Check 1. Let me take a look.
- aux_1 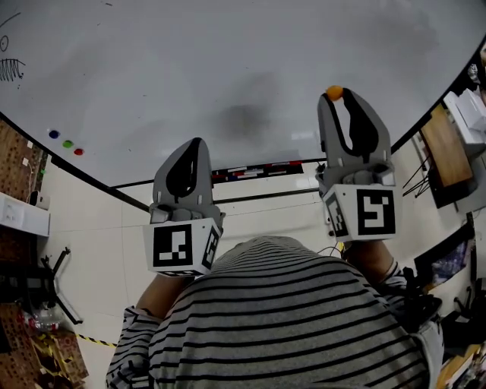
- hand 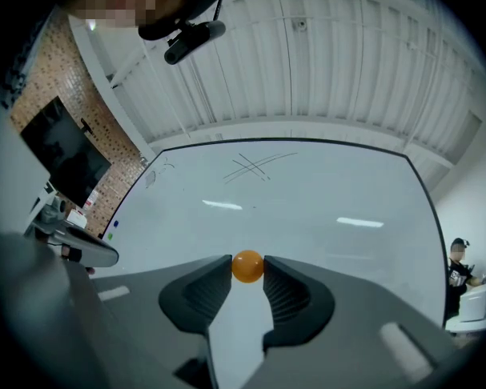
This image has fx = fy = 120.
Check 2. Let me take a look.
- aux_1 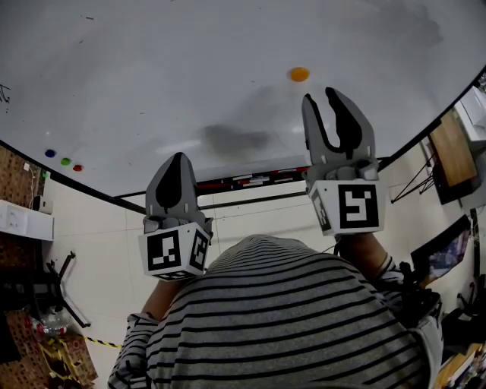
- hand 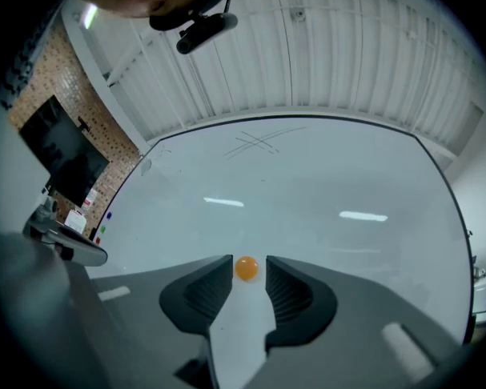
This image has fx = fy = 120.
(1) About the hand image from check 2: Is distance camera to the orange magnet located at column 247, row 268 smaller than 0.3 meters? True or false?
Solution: True.
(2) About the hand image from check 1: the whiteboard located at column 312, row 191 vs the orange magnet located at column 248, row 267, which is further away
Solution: whiteboard
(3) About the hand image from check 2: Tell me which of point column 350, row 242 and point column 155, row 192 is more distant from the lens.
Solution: point column 155, row 192
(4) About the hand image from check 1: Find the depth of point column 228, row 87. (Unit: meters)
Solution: 1.246
